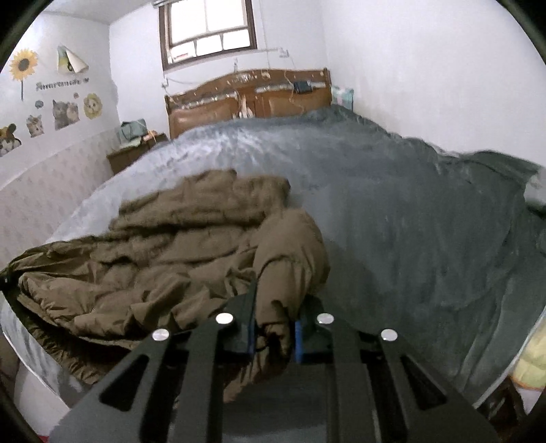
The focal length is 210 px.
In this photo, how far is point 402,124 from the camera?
0.98m

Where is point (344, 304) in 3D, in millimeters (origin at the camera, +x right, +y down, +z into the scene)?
(95, 110, 262)

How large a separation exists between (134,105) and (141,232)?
2408 mm

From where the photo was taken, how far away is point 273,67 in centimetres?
176.1

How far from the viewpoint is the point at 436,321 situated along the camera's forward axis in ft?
0.67

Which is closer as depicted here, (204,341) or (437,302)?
(204,341)

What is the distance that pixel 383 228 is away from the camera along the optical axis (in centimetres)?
38.8

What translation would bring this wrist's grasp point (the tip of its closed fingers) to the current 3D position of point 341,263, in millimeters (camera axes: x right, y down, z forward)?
(107, 28, 197)

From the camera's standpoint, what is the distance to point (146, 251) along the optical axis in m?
0.33

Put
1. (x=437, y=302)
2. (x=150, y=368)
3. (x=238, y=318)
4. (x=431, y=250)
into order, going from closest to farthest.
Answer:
(x=150, y=368) < (x=238, y=318) < (x=437, y=302) < (x=431, y=250)

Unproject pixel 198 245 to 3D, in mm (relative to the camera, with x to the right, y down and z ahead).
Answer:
(-129, 36, 338)

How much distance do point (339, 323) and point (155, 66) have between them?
270.4cm

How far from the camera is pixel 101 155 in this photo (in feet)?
5.11

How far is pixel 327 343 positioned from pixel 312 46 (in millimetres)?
2537

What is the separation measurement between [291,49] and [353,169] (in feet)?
6.36

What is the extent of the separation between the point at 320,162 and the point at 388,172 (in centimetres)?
25.6

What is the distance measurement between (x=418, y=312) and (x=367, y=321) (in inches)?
3.28

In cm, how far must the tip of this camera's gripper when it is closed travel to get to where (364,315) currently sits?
18.4

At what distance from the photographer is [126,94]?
5.435 ft

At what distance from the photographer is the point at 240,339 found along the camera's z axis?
2.64 inches

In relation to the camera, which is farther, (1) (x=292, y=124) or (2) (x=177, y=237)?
(1) (x=292, y=124)

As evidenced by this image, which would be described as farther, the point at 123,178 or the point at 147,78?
the point at 147,78

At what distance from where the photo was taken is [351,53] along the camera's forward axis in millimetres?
1221

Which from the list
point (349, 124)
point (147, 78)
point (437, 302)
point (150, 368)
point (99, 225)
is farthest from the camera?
point (147, 78)

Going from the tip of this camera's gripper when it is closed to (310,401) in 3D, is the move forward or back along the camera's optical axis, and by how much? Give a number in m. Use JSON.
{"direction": "forward", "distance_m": 0.028}

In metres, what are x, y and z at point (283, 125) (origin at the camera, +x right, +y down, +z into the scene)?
(0.067, -0.799, 1.561)

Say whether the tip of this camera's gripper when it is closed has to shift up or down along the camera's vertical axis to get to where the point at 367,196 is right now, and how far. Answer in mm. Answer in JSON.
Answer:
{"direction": "up", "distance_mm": 107}
